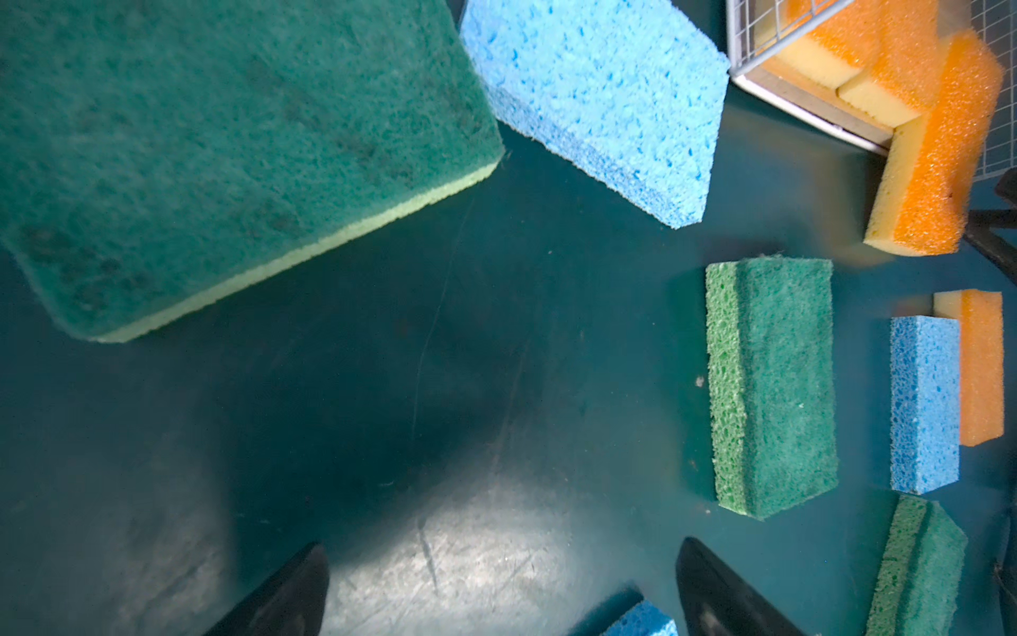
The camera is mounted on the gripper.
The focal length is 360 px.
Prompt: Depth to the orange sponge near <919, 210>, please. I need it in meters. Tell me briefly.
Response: The depth is 0.218 m.

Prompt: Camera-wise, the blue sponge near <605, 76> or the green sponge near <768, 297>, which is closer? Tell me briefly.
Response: The blue sponge is the nearer one.

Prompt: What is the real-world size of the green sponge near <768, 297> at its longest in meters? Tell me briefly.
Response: I'd say 0.111 m.

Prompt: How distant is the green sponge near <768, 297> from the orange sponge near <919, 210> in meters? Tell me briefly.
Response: Roughly 0.159 m.

